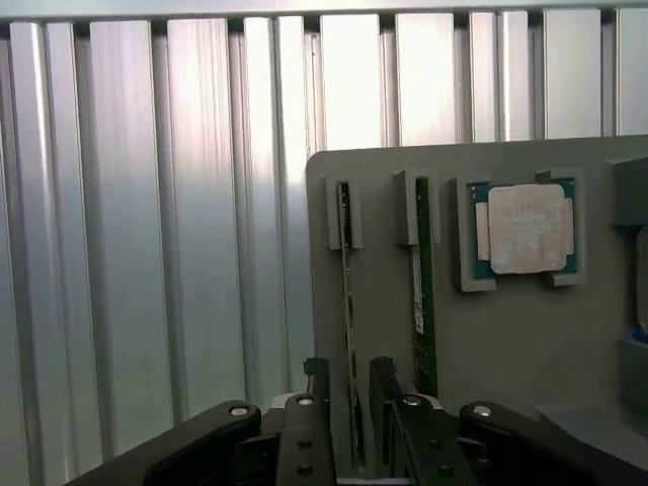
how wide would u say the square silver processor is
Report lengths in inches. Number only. 1.6
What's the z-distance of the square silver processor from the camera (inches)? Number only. 7.6
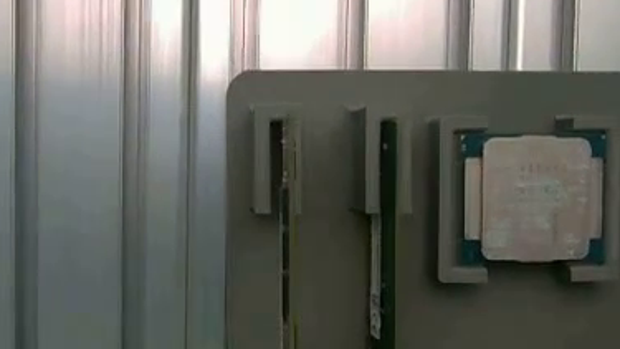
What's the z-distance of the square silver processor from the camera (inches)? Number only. 8.8
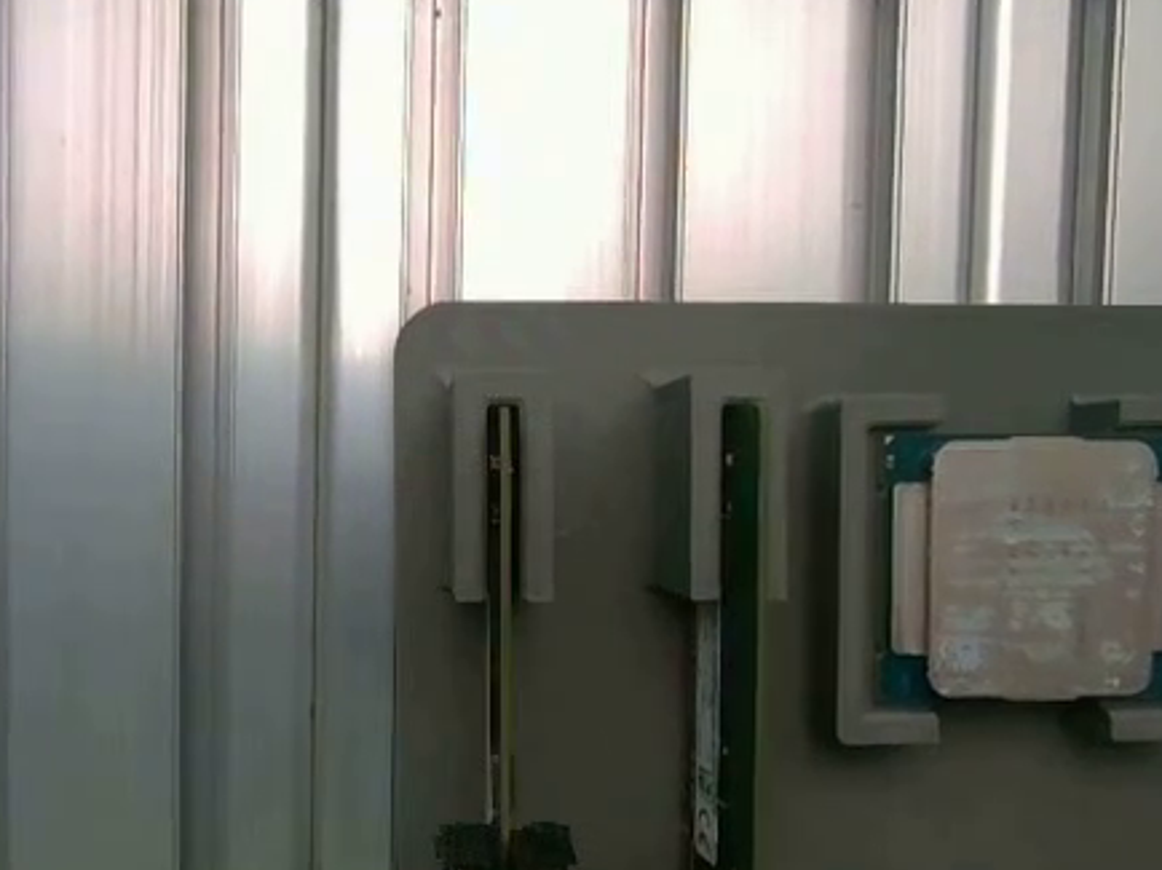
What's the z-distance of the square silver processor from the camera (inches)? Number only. 6.8
